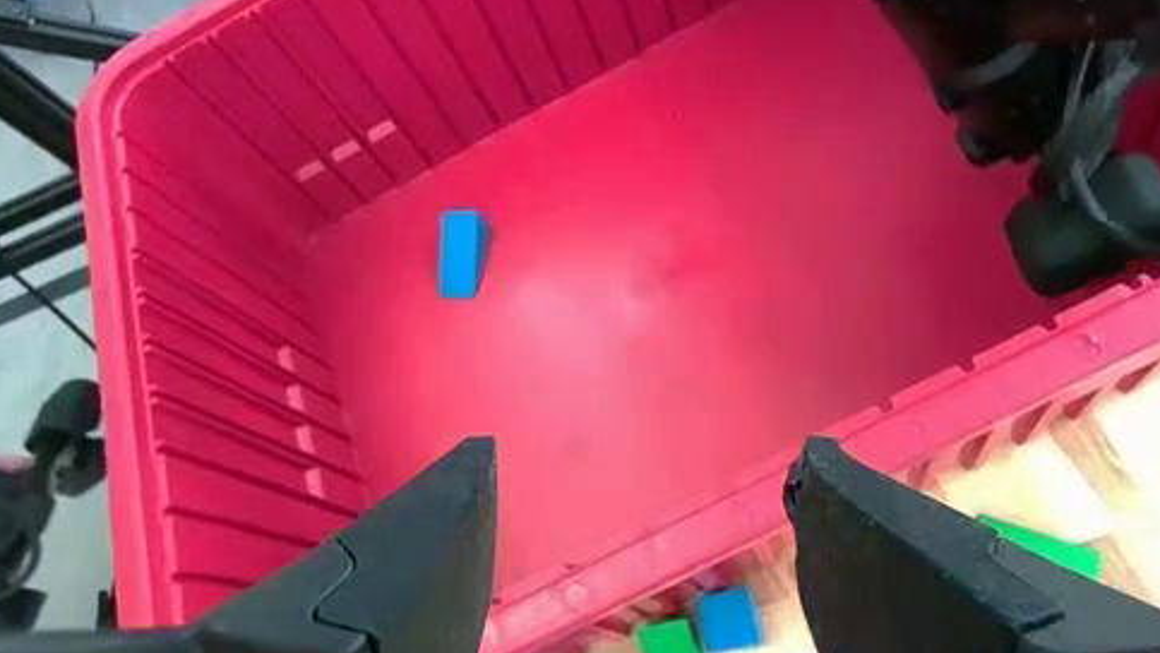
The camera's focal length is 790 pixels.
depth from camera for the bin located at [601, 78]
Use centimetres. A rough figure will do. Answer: about 63 centimetres
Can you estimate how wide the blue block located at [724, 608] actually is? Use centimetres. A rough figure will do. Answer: about 3 centimetres
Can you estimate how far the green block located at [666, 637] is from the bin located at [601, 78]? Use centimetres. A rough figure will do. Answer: about 43 centimetres
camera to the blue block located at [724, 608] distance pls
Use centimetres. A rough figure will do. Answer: about 43 centimetres
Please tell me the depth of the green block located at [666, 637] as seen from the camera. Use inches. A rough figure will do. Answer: about 17 inches
